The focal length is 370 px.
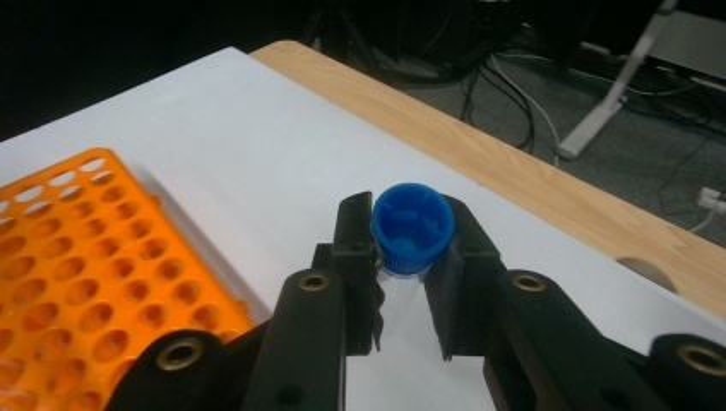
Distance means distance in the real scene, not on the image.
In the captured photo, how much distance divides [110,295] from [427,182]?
0.857ft

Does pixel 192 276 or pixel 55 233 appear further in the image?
pixel 55 233

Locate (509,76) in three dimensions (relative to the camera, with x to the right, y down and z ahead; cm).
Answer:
(66.0, -57.8, 166.5)

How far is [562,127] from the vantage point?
1.43 meters

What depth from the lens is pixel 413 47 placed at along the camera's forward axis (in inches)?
57.91

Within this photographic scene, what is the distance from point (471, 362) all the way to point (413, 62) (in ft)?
4.85

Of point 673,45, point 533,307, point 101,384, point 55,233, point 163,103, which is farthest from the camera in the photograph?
point 673,45

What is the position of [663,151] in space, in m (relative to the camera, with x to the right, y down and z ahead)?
(1.075, -0.190, 1.317)

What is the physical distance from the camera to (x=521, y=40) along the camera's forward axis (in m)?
1.85

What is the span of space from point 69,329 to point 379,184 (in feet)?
0.81

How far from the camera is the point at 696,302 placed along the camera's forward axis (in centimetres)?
29.5

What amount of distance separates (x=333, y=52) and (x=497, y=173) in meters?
1.31

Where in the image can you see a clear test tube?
[411, 228]

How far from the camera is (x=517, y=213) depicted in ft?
1.08

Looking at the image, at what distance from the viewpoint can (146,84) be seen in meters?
0.46

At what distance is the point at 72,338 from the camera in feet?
0.67

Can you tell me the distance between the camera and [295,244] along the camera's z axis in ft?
1.00

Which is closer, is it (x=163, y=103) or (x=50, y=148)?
(x=50, y=148)
